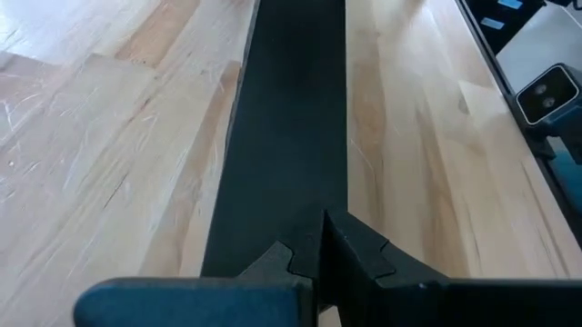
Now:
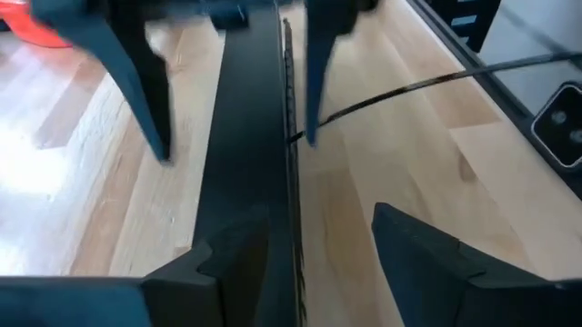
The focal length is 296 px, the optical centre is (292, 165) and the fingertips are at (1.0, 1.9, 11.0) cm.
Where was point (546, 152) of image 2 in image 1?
[520, 113]
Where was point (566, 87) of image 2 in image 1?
[555, 67]
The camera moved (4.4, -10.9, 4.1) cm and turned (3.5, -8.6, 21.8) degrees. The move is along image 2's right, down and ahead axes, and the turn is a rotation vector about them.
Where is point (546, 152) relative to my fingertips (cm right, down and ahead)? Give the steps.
Match in image 1: (520, 113)
Lens distortion: small
Corrected for the turn = (520, 113) rotated by (-3.5, 8.6, -21.8) degrees = (555, 27)
Parallax in y = 27 − 152 = -125 px
Pixels from centre = 27 − 165 = -138 px
Depth = (focal length × move down − pixels from centre × move ahead) / parallax = (296 × (-10.9) − (-138) × 4.1) / (-125) = (-3226.4 − (-565.8)) / (-125) = -2660.6 / (-125) = 21.3 cm
Right of the camera ≈ 18.5 cm
Down from the camera ≈ -1.0 cm
From the fingertips = (right, down, depth) − fingertips = (18.5, -1.0, 21.3) − (1.0, 1.9, 11.0) = (17.5, -2.9, 10.3) cm
Is that point where the fingertips would close? no
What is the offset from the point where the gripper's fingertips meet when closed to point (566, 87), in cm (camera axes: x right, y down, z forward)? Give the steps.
Match in image 1: (555, 67)
Lens distortion: small
Corrected for the turn = (555, 67) rotated by (-3.5, 8.6, -21.8) degrees = (573, -36)
Parallax in y = -36 − 87 = -123 px
Pixels from centre = -36 − 165 = -201 px
Depth = (focal length × move down − pixels from centre × move ahead) / parallax = (296 × (-10.9) − (-201) × 4.1) / (-123) = (-3226.4 − (-824.1)) / (-123) = -2402.3 / (-123) = 19.5 cm
Right of the camera ≈ 18.3 cm
Down from the camera ≈ -5.3 cm
From the fingertips = (right, down, depth) − fingertips = (18.3, -5.3, 19.5) − (1.0, 1.9, 11.0) = (17.3, -7.2, 8.5) cm
Is that point where the fingertips would close? no
